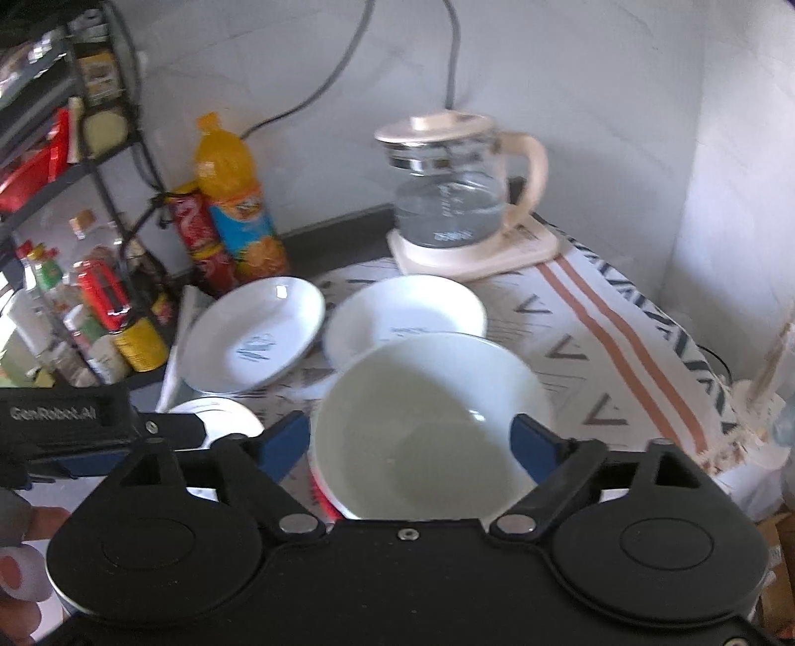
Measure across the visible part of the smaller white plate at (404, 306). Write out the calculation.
Physical span ~ 17.6 cm
Edge pixels: (324, 334), (477, 297)
Span in pixels = sqrt((477 - 324)**2 + (334 - 297)**2) = 157 px
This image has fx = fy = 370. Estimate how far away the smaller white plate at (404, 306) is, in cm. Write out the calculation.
Distance from the camera = focal length * physical span / span in pixels = 370 * 17.6 / 157 = 41.5 cm
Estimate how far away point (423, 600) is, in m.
0.041
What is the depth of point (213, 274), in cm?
51.6
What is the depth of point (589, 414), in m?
0.319
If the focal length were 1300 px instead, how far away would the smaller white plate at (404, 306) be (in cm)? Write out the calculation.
Distance from the camera = focal length * physical span / span in pixels = 1300 * 17.6 / 157 = 145.7 cm
